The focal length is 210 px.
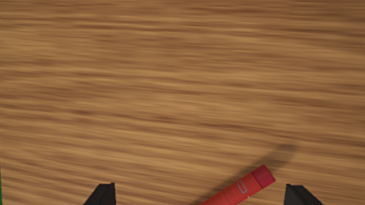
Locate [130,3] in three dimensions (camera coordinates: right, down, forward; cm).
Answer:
(-5.3, -10.1, 21.1)

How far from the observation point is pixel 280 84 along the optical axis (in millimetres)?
200

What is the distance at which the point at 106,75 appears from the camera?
22.5cm

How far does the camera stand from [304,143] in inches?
8.01

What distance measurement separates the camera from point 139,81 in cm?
22.0

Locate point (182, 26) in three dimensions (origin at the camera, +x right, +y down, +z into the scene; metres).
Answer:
(0.000, -0.076, 0.206)

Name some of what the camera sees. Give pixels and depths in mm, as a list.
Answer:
- marker (222, 201): 205 mm

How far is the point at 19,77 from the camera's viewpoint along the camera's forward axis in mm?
242

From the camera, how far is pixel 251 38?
198 millimetres

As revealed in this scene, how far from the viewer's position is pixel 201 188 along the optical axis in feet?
0.739

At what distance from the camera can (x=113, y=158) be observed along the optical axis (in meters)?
0.237
